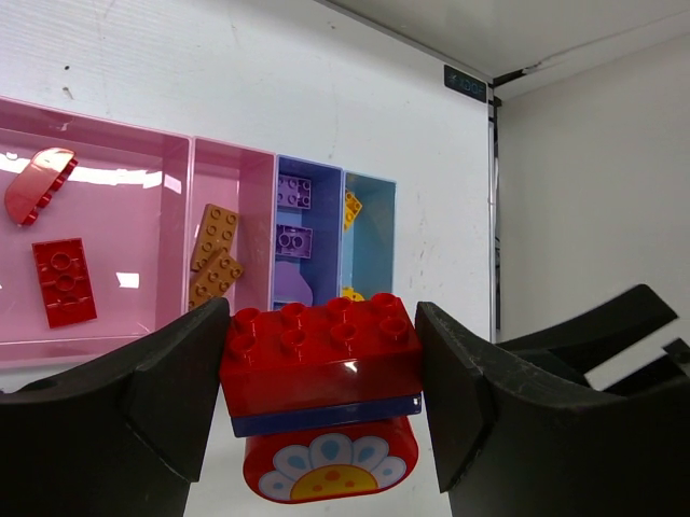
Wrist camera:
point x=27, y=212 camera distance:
29.3 centimetres
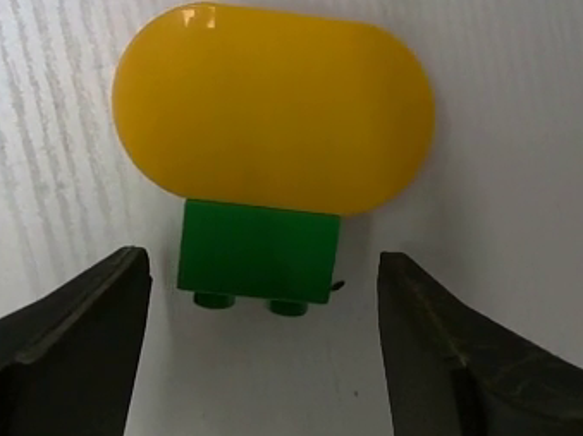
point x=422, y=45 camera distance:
16.2 centimetres
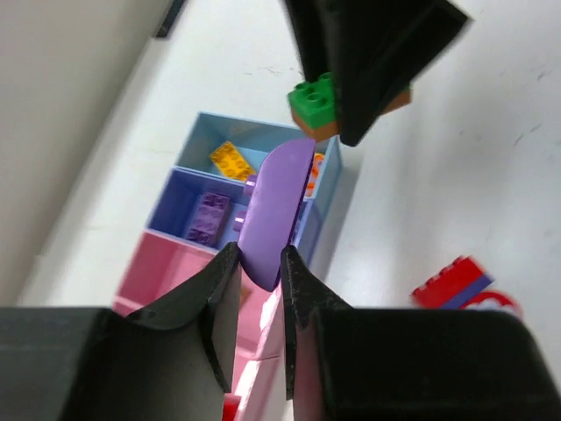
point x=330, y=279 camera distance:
36.8 centimetres
